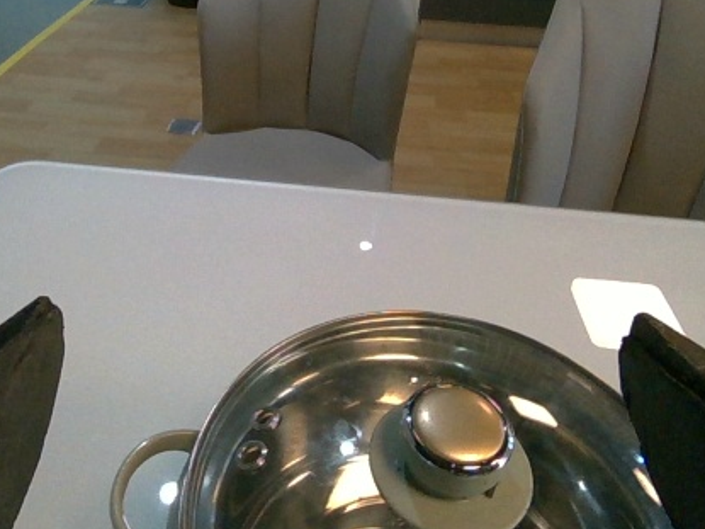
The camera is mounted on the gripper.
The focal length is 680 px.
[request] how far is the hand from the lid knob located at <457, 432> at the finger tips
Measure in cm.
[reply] 20.1 centimetres.
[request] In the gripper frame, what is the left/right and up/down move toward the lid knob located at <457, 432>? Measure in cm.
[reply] 6.5 centimetres to the right, 15.6 centimetres down.
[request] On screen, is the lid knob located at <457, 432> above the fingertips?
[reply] No.
